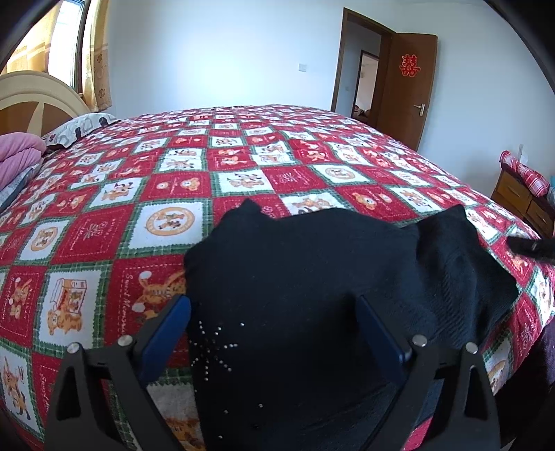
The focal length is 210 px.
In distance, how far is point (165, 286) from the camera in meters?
0.14

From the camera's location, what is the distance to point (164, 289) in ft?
0.47

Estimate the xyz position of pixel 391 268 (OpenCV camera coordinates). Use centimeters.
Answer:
(8.2, 2.2, 12.8)

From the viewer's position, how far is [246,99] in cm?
191.4

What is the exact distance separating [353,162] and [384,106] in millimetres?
2760

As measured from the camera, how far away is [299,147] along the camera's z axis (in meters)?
0.45

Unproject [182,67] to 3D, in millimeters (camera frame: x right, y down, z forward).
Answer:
(-880, -1679, 1472)

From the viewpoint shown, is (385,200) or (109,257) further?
(385,200)

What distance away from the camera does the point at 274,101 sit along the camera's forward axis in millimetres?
2011

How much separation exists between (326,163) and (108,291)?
1.294 feet

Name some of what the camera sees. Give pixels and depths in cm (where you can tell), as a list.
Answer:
- pink blanket (17, 156)
- red patchwork bedspread (173, 194): 24.7 cm
- wooden cabinet (524, 198)
- wooden headboard (31, 101)
- open brown door (406, 83): 169.5 cm
- pillow (80, 125)

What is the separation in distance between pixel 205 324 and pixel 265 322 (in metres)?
0.03

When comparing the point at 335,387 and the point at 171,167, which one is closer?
the point at 335,387

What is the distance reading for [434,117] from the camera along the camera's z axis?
5.186 feet

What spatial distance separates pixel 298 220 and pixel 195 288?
8.6 cm

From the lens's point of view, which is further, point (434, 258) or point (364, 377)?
point (434, 258)

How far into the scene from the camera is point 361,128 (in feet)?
2.74

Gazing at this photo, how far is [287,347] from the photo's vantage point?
0.314ft
